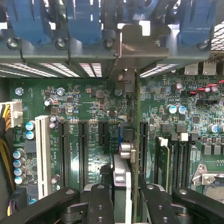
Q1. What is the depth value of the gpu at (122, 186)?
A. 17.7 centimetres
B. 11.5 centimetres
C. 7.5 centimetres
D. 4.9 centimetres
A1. B.

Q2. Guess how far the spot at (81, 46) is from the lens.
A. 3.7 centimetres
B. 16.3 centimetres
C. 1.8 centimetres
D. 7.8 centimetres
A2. D.

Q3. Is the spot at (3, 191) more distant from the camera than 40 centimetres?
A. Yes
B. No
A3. B.

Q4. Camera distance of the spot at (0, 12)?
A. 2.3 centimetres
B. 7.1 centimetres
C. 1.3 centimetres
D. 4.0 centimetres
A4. B.

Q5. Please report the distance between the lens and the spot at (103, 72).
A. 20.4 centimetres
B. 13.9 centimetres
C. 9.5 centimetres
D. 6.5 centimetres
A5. B.

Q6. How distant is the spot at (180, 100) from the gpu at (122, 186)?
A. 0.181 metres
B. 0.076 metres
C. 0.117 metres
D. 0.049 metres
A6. C.

